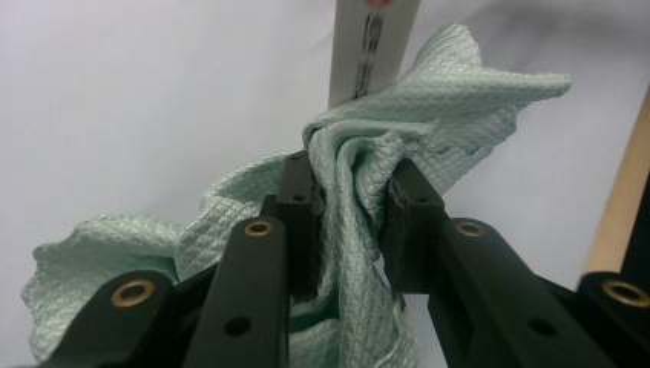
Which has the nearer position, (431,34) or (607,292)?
(607,292)

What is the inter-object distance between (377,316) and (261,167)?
0.07 m

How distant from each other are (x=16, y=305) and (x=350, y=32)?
0.17 meters

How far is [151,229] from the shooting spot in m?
0.11

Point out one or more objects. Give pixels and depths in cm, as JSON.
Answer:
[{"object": "cloth", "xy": [368, 154], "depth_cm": 11.2}]

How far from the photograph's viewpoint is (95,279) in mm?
112

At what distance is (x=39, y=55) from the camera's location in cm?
21.3

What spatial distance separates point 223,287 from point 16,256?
0.15 meters

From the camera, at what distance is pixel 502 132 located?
0.382 ft

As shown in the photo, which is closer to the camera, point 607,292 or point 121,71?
point 607,292

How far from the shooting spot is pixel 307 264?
0.278ft

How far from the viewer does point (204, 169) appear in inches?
6.94

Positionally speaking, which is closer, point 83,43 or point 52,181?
point 52,181

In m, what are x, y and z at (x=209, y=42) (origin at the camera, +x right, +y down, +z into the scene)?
(-0.079, -0.097, 0.225)

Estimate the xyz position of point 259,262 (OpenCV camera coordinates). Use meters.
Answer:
(-0.013, 0.016, 0.067)

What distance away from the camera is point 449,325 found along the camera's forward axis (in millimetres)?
72

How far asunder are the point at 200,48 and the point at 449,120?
17.9 cm

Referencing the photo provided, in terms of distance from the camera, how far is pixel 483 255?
0.07 metres
